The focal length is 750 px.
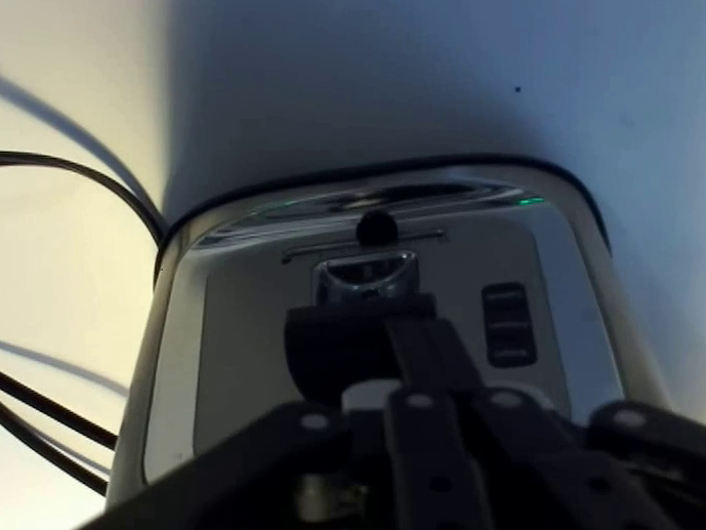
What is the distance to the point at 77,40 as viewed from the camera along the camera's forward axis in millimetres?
277

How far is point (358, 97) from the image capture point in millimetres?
290

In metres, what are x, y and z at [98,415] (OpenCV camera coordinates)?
(-0.128, 0.076, 0.367)

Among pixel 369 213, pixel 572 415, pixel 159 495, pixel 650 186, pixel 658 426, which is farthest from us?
pixel 650 186

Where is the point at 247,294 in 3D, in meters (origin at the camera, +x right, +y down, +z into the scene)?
(-0.034, 0.010, 0.242)

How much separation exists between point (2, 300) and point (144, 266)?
0.236 ft

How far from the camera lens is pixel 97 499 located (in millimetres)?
397

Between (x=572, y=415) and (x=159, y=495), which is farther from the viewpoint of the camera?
(x=572, y=415)

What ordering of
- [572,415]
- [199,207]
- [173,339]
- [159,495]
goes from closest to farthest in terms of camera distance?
[159,495]
[572,415]
[173,339]
[199,207]

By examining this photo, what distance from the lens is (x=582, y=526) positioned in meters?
0.092

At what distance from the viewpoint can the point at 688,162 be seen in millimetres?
306

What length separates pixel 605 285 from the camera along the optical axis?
0.225 m

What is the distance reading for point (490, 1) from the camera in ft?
0.899

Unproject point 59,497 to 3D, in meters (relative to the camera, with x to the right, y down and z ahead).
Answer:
(-0.161, 0.128, 0.397)

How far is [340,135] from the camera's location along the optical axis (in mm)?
297

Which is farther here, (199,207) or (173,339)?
(199,207)

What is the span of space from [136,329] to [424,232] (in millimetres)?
156

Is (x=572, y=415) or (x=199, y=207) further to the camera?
(x=199, y=207)

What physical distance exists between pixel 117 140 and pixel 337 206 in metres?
0.098

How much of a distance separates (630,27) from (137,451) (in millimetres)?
222

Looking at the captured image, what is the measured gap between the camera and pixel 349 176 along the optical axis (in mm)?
289

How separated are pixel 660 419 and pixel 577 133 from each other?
0.636ft

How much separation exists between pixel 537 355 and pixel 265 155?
147 millimetres
